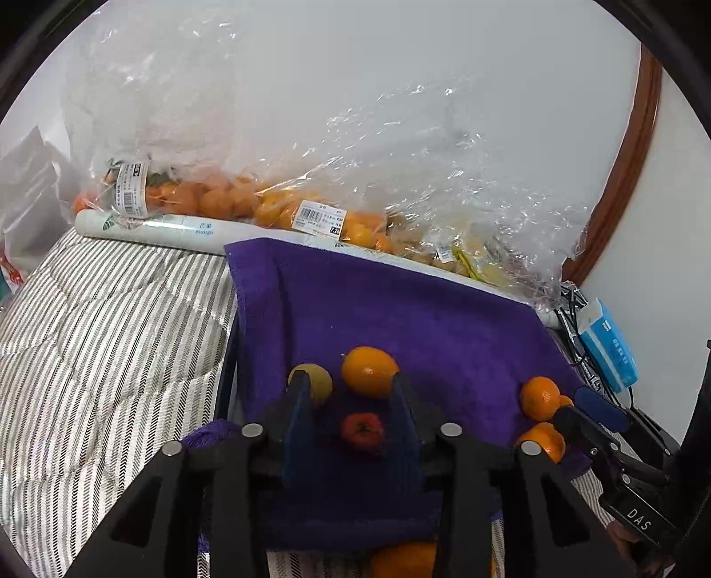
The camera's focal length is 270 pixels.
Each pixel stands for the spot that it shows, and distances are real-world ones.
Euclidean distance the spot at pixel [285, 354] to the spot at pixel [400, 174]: 266 millimetres
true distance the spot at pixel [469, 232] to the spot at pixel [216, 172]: 333 millimetres
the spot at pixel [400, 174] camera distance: 312 millimetres
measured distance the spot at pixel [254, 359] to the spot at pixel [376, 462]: 94 millimetres
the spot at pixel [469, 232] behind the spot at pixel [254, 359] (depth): 177 millimetres
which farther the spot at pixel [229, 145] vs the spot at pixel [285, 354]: the spot at pixel [229, 145]
